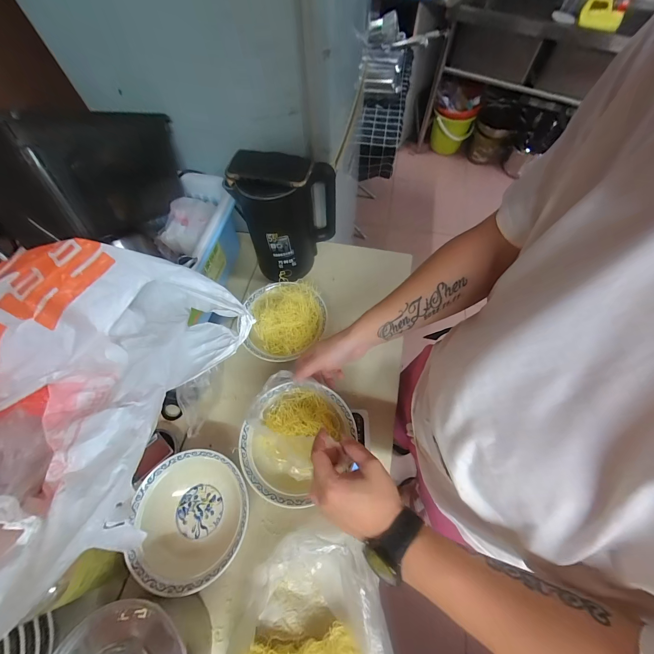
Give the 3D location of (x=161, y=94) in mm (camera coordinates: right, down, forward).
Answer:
(-332, -467, 577)

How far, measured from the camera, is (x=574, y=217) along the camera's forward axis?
0.232m

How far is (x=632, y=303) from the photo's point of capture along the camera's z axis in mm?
187

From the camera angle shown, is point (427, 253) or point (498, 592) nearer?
point (498, 592)

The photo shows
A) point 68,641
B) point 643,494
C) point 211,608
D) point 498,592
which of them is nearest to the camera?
point 643,494

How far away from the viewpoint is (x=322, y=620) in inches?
17.13

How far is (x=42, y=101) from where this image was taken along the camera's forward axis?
0.494 m

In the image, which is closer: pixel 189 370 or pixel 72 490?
pixel 72 490

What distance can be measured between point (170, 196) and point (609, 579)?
88.1cm

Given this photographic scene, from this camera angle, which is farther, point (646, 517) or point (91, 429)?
point (91, 429)

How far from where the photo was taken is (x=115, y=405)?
1.113 ft

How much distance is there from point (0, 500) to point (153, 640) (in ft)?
0.923

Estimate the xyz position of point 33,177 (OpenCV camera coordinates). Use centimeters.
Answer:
(-43.3, -22.0, 42.3)

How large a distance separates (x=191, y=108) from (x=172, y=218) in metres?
0.236

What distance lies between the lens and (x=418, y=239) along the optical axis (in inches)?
79.37

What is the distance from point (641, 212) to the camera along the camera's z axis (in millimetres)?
184

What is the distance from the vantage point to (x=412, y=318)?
43.0 centimetres

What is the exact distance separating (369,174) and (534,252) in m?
1.074

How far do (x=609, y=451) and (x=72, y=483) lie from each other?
490 millimetres

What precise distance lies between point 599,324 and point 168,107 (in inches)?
32.54

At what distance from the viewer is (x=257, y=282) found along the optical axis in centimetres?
74.1

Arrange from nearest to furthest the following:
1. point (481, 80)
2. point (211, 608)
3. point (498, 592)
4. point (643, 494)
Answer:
1. point (643, 494)
2. point (498, 592)
3. point (211, 608)
4. point (481, 80)

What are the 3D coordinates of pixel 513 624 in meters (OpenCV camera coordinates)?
(0.154, 0.245, 0.237)
